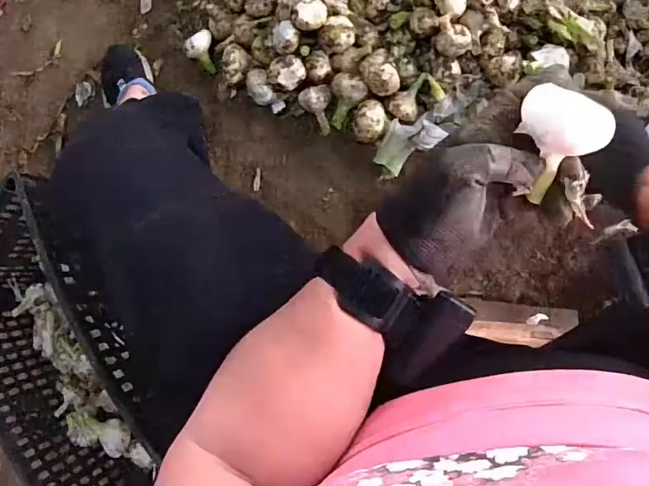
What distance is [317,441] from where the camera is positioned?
0.29 m

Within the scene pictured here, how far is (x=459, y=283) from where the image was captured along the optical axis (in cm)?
63.3

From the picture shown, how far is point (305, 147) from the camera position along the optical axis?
27.06 inches

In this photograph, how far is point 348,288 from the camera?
33.4cm

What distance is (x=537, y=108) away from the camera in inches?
10.81

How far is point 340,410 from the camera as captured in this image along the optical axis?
0.30m

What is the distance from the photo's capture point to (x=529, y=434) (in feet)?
0.76

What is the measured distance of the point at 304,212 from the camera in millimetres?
687

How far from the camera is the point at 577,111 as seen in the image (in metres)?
0.27
